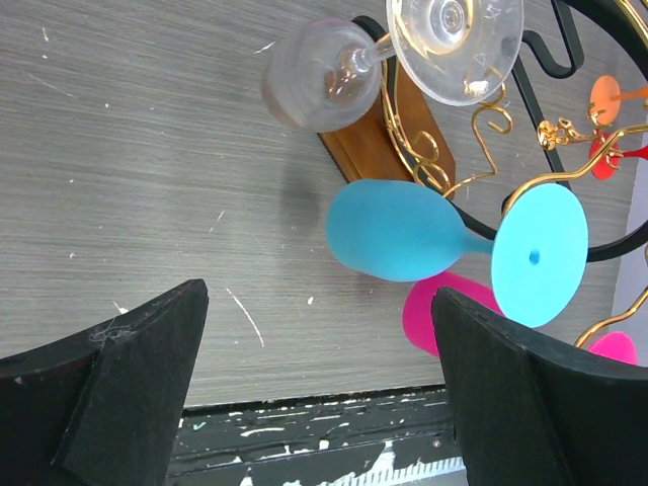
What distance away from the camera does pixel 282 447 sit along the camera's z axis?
0.457 metres

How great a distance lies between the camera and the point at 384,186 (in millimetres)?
295

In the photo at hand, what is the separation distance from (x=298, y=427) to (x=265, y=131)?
1.104ft

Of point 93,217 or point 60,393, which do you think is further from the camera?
point 93,217

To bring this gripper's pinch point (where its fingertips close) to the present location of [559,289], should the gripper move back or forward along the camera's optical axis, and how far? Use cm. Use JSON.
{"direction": "forward", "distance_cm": 6.3}

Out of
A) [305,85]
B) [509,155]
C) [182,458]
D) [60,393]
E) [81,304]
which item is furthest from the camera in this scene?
[509,155]

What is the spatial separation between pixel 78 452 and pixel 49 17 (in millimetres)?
382

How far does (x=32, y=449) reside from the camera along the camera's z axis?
0.204 ft

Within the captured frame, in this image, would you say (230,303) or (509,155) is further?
(509,155)

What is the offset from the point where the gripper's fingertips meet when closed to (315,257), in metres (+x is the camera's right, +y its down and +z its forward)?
(-0.008, -0.002, 0.298)

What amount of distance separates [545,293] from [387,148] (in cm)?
28.0

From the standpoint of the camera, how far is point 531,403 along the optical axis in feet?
0.264

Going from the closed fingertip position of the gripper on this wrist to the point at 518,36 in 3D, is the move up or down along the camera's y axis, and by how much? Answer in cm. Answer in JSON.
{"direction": "up", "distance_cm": 10.4}

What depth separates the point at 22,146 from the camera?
32.5cm

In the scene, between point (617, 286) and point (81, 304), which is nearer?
point (81, 304)

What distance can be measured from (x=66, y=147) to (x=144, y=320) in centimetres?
31.2

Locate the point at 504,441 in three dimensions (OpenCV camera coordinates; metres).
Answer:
(0.042, 0.046, 0.091)

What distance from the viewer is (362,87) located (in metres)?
0.226

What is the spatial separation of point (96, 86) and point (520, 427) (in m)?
0.394

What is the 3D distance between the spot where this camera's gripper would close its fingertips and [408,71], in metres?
0.091

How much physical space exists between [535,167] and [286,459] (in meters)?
0.518

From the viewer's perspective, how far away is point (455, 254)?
266 mm

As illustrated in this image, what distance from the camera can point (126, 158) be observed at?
0.357 meters

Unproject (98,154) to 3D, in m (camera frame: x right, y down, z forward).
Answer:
(-0.200, -0.080, 0.348)

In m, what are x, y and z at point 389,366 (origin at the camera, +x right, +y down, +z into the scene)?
(0.083, 0.155, 0.508)

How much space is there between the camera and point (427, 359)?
1.752 ft

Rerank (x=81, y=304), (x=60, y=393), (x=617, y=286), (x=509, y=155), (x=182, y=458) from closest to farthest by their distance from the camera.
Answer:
(x=60, y=393) → (x=81, y=304) → (x=182, y=458) → (x=509, y=155) → (x=617, y=286)
